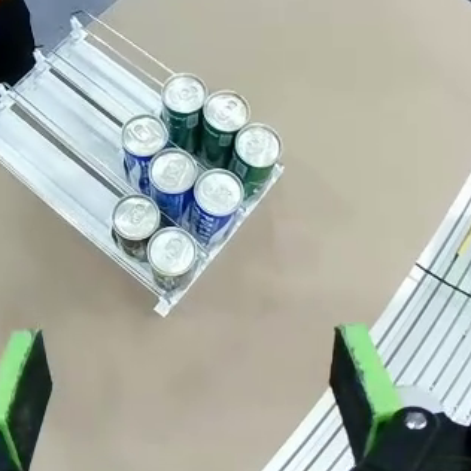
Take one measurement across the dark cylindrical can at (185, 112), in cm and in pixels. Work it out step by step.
True size ≈ 4.2 cm
Edges: (163, 108), (199, 115)
Apparent size = √((199 − 163)² + (115 − 108)²) = 37 px
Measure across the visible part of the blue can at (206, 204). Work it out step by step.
True size ≈ 4.6 cm
Edges: (192, 197), (232, 217)
Apparent size = √((232 − 192)² + (217 − 197)²) = 45 px
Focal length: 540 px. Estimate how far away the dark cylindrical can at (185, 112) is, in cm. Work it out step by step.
Depth = focal length × true size / apparent size = 540 × 4.2 / 37 = 61.3 cm
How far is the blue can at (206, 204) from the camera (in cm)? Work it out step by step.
Depth = focal length × true size / apparent size = 540 × 4.6 / 45 = 55.2 cm
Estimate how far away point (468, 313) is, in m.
0.790
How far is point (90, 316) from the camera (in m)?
0.643
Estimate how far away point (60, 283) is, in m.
0.656
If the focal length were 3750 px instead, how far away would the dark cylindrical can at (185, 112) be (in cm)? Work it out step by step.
Depth = focal length × true size / apparent size = 3750 × 4.2 / 37 = 425.7 cm
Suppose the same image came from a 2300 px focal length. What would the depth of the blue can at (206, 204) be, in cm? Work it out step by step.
Depth = focal length × true size / apparent size = 2300 × 4.6 / 45 = 235.1 cm
